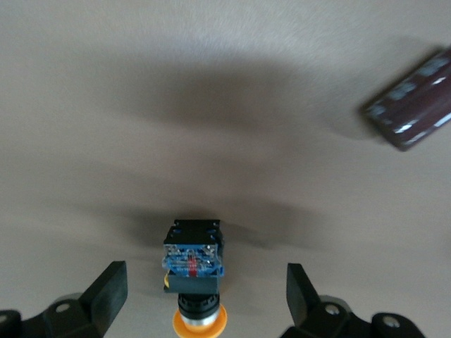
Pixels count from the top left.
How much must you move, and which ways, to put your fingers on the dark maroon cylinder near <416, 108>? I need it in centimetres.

10.2 to the right, 9.3 up, 2.4 back

